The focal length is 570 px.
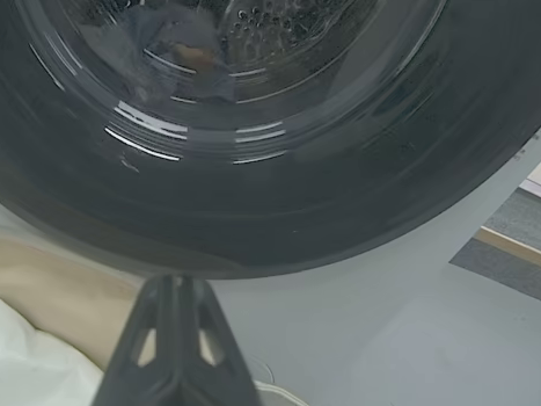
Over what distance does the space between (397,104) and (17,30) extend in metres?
0.28

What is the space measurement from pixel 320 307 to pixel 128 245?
0.21m

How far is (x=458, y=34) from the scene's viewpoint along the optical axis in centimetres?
41.8

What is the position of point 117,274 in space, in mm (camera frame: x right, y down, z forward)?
(-140, 65, 505)

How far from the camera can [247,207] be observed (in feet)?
1.51

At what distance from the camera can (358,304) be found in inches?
22.49

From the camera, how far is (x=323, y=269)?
1.775 ft

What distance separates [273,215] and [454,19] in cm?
18.9

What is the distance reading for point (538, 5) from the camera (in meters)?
0.39

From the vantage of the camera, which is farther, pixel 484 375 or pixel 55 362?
pixel 484 375

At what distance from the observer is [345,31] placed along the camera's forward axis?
45.2cm

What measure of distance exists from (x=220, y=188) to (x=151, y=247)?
2.91 inches

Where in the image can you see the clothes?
(169, 53)

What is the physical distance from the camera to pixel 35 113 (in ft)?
1.32

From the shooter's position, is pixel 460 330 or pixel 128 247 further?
pixel 460 330

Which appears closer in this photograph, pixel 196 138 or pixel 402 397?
pixel 196 138

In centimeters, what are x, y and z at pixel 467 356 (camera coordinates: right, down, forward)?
(35.0, 27.9, 107.4)

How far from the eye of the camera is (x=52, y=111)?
41.1 centimetres
